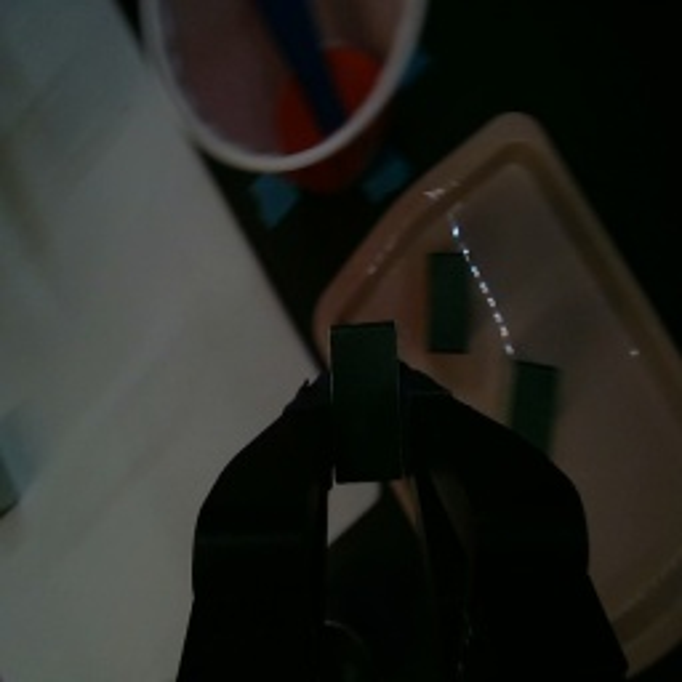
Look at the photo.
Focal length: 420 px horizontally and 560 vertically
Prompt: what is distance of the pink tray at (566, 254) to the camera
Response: The pink tray at (566, 254) sits about 0.222 meters away.

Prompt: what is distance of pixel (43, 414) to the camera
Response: Pixel (43, 414) sits about 0.272 meters away.

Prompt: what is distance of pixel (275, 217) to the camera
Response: Pixel (275, 217) sits about 0.247 meters away.

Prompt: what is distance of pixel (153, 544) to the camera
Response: Pixel (153, 544) sits about 0.261 meters away.

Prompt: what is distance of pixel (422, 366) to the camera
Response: Pixel (422, 366) sits about 0.234 meters away.

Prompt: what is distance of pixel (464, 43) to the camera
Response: Pixel (464, 43) sits about 0.230 meters away.

